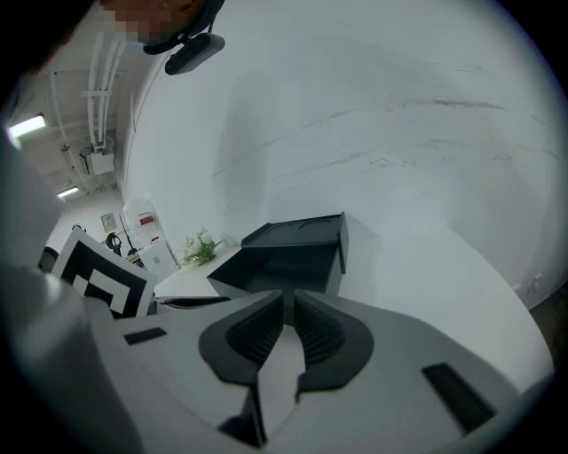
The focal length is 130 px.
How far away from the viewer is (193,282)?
0.39m

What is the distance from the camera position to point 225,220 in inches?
22.00

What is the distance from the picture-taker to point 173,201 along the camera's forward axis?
29.46 inches

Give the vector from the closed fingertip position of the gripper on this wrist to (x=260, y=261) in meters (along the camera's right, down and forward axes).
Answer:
(-0.061, 0.048, 0.250)

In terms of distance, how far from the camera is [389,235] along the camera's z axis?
1.009ft

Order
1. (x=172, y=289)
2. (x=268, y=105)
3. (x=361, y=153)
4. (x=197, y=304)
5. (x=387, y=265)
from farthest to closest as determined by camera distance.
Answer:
(x=172, y=289) → (x=268, y=105) → (x=361, y=153) → (x=387, y=265) → (x=197, y=304)

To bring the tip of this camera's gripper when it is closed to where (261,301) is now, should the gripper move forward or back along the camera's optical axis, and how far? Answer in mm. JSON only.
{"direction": "back", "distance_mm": 26}

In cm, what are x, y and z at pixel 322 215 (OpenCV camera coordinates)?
(10.6, -2.4, 37.3)

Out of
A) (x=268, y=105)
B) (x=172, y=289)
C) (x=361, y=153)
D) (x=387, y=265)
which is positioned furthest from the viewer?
(x=172, y=289)

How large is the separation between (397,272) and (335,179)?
256 millimetres

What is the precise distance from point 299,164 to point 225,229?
428mm

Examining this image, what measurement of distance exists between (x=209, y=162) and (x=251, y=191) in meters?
0.25

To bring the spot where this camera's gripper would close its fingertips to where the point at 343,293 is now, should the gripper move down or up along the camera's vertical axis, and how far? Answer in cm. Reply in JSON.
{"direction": "down", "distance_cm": 7.6}

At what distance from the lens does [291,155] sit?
0.35 m

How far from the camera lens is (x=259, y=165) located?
40.0 centimetres

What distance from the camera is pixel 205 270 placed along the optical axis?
1.437ft

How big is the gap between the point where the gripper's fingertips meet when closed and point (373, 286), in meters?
0.21

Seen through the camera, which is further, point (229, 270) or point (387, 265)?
point (229, 270)

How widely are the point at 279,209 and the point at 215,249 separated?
40.7 centimetres

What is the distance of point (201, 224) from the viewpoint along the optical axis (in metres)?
0.67

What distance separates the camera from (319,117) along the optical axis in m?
0.28

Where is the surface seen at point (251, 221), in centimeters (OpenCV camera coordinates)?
(-12.7, -1.2, 49.6)

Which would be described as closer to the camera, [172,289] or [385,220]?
[385,220]

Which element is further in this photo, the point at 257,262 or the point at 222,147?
the point at 222,147

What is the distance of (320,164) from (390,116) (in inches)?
8.37

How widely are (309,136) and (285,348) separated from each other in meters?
0.45

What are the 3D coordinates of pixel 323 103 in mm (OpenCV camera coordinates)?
(95, -304, 263)
